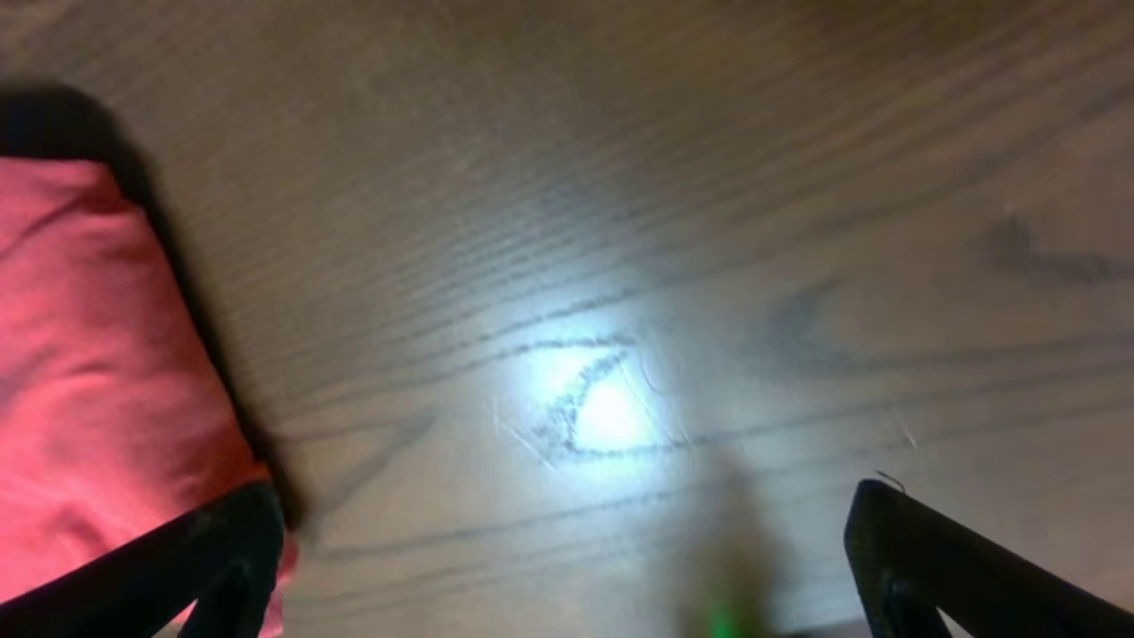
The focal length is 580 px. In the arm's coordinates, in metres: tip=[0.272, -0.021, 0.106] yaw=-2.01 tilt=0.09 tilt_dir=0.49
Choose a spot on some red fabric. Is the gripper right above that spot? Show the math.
Red fabric: at (124, 449)
Spot straight below the gripper: (588, 291)
Gap right in the image ~ -0.171 m
Gap up in the image ~ -0.056 m
Image right, in the arm's axes = (cos(yaw), sin(yaw)) = (cos(-2.01), sin(-2.01)) = (-0.425, -0.905)
Image up, in the arm's axes = (-sin(yaw), cos(yaw)) = (0.905, -0.425)
Move = gap right * image right + gap up * image up = -0.171 * (-0.425, -0.905) + (-0.056) * (0.905, -0.425) = (0.022, 0.179) m
New position = tip + move = (0.272, -0.021) + (0.022, 0.179) = (0.294, 0.158) m
Distance to move = sqrt(0.022**2 + 0.179**2) = 0.180 m
Lined up (within 0.02 m)? 0.180 >= 0.02, so no
